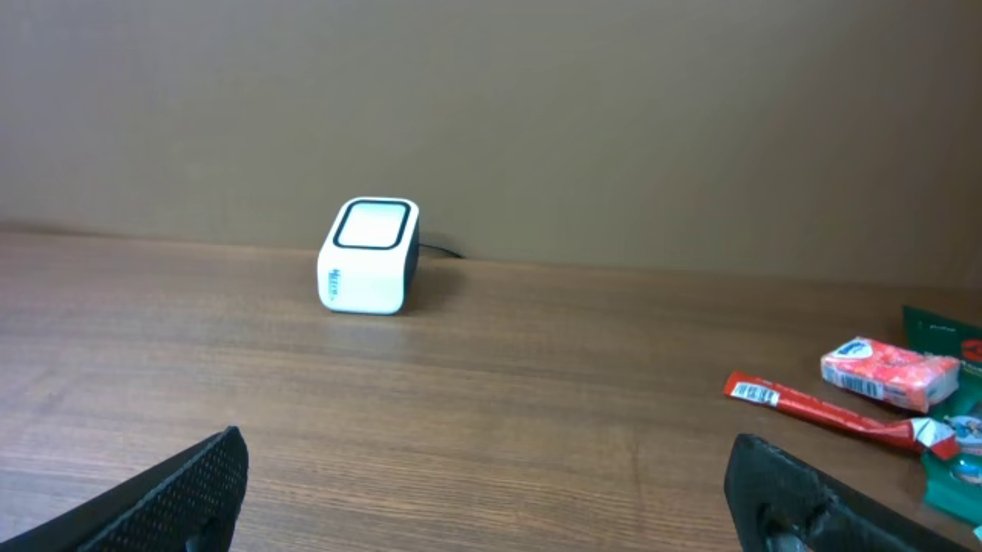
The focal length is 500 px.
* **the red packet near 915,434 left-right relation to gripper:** right
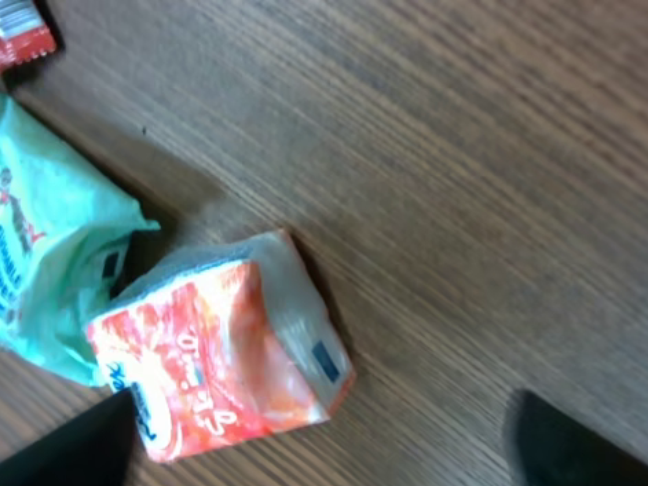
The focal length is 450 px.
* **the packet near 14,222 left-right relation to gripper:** left
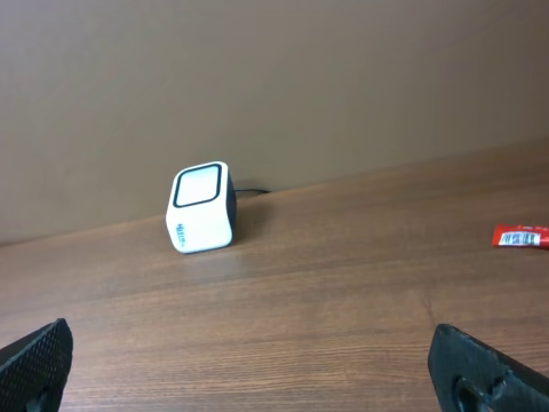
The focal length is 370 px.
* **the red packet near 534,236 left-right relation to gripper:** right
